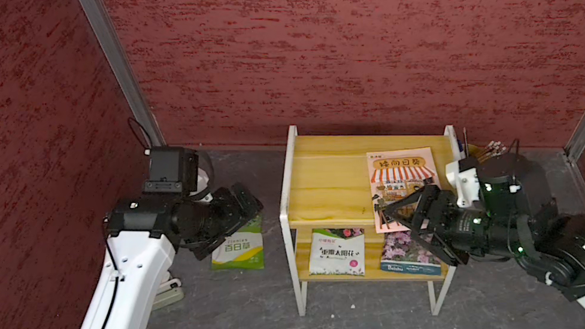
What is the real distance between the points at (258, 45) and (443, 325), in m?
0.753
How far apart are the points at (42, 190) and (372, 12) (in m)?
0.742
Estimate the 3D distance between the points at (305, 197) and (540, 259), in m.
0.370
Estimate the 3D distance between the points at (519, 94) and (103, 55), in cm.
101.8
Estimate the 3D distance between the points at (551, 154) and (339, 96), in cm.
63.2
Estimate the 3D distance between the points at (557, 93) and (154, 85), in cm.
103.7
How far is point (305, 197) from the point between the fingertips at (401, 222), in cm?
16.0
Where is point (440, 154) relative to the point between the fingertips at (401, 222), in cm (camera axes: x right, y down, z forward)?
8.2, -11.3, 10.8
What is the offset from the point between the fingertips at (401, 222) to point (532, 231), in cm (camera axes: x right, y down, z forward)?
12.0, -0.4, -18.8
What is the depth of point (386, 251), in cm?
82.7
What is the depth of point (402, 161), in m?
0.745
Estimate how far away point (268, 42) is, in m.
1.005
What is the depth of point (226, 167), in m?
1.200
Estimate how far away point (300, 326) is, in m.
0.908
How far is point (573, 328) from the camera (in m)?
0.911
